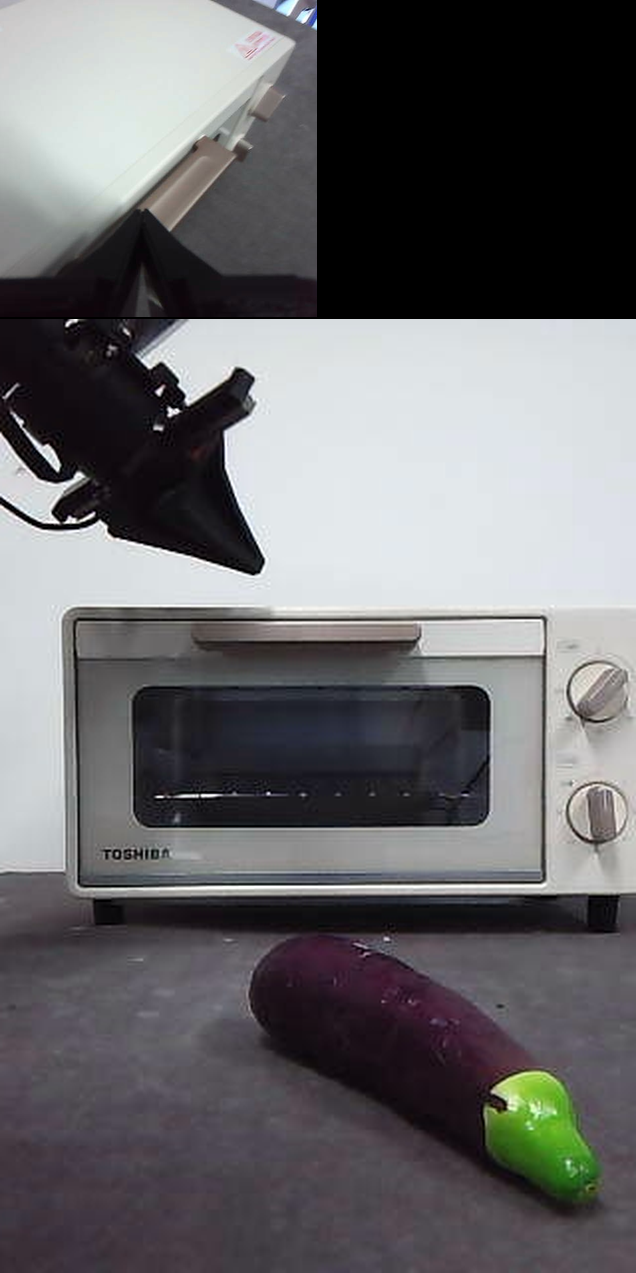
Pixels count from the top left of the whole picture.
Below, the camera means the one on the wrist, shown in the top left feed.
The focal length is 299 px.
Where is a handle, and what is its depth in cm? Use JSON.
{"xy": [185, 188], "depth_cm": 19.2}
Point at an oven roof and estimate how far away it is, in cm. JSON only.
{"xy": [90, 99], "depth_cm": 21.1}
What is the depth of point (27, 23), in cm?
26.1
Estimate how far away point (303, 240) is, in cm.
38.0
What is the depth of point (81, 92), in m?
0.215
